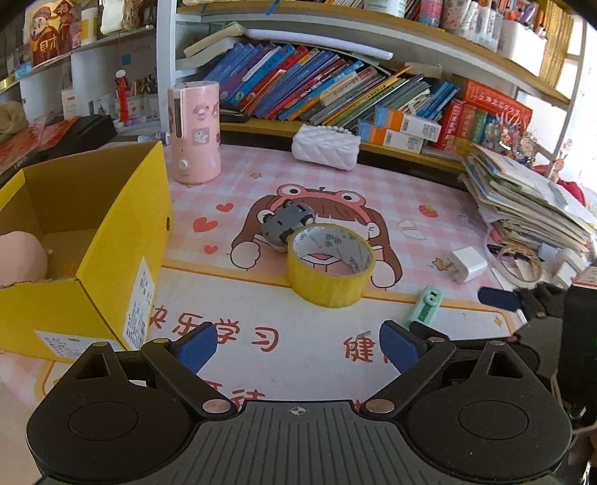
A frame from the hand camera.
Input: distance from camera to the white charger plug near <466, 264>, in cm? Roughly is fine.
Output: 32 centimeters
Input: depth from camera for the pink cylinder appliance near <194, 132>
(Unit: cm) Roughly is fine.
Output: 38 centimeters
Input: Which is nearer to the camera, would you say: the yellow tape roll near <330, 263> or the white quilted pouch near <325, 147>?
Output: the yellow tape roll
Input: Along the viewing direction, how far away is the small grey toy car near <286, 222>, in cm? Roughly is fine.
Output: 31 centimeters
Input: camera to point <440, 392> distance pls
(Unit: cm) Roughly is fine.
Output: 6 centimeters
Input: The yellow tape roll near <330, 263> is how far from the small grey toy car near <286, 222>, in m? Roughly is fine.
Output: 0.07 meters
